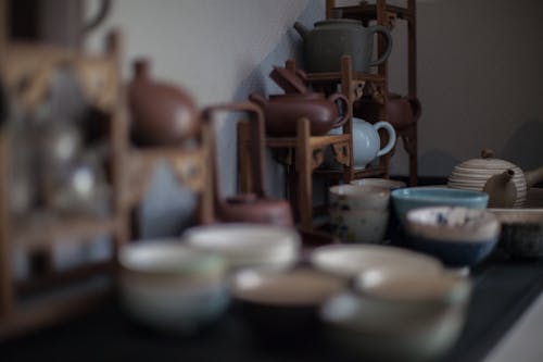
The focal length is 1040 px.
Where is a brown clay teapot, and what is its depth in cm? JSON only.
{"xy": [256, 198], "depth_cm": 99.6}
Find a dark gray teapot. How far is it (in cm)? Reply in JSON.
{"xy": [342, 45], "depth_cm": 133.6}
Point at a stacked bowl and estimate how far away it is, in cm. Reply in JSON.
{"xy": [248, 244], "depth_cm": 87.7}
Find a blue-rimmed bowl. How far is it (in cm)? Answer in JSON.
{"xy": [436, 198], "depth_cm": 108.4}
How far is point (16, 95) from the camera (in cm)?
78.4
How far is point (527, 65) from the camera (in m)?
1.793
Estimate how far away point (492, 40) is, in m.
1.823
